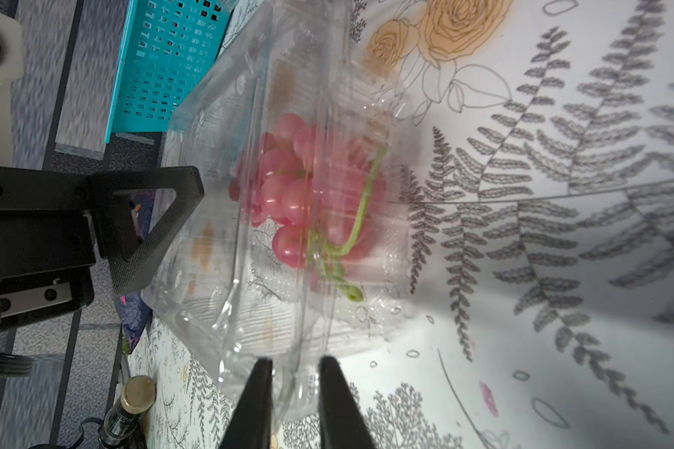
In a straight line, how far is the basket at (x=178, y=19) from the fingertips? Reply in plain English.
Distance is 391 millimeters.
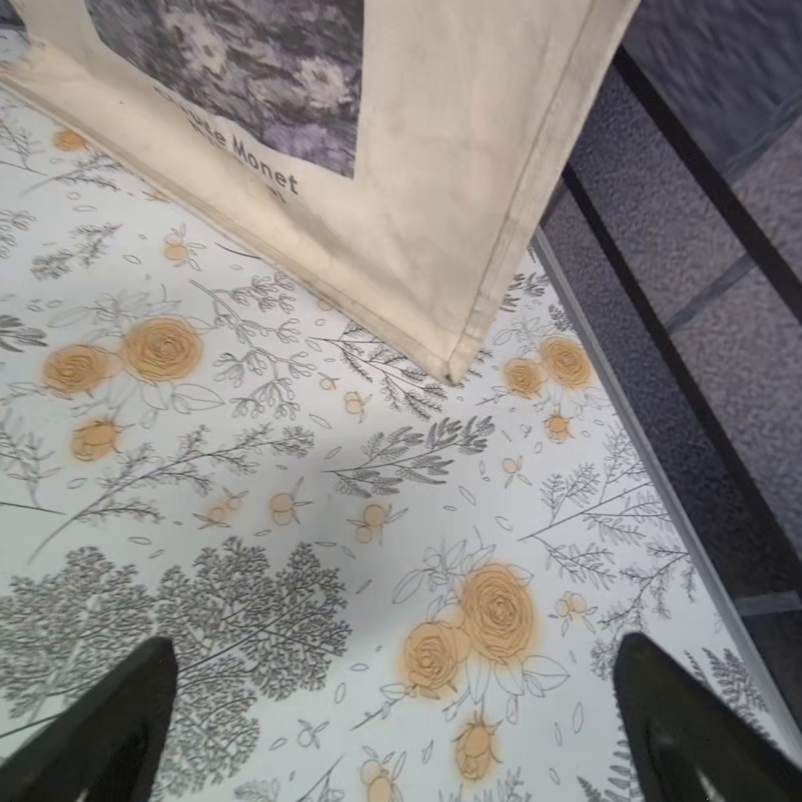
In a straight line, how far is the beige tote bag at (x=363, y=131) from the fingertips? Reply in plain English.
Distance is 225 millimeters.
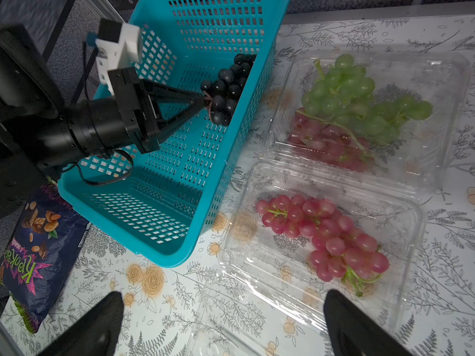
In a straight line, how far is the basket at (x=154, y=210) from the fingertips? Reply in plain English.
Distance is 260 millimeters.
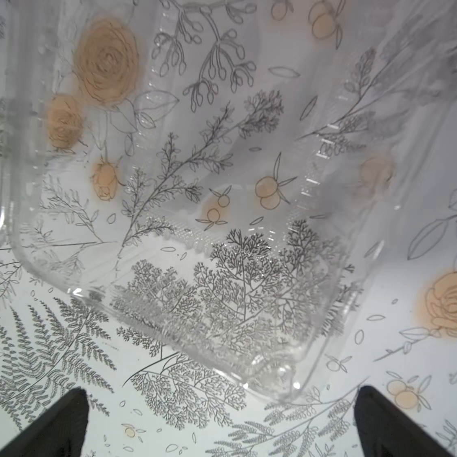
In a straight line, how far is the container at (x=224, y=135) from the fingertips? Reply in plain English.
Distance is 110 millimeters.
